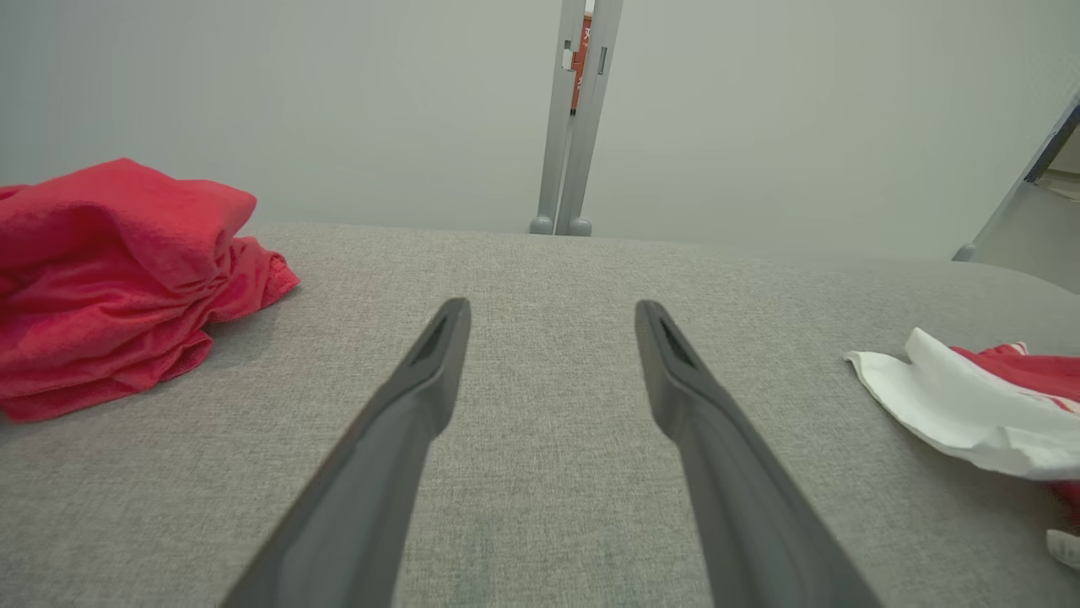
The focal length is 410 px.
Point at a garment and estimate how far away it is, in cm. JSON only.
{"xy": [129, 268], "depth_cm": 16.6}
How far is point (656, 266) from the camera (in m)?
0.342
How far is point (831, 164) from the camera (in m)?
0.728
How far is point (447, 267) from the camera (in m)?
0.302
